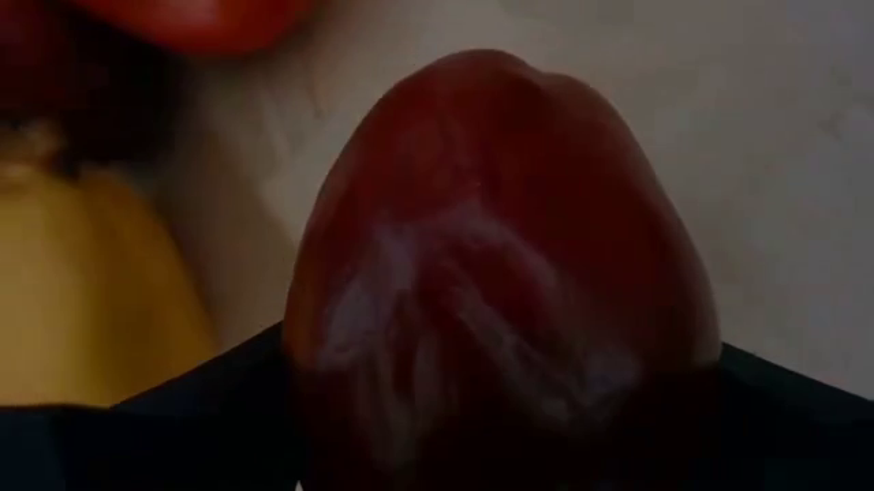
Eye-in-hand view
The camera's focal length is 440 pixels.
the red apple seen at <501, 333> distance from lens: 2 inches
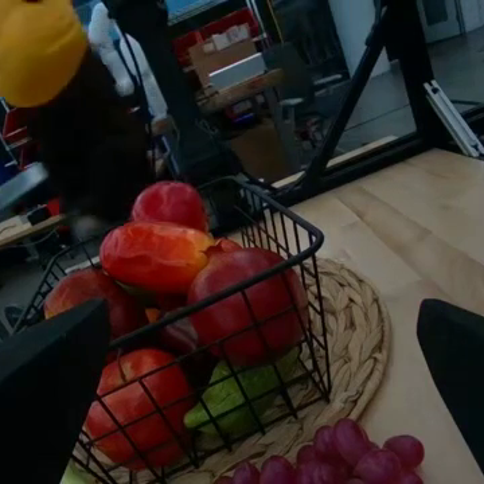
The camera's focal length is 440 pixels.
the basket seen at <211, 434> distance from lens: 12 inches
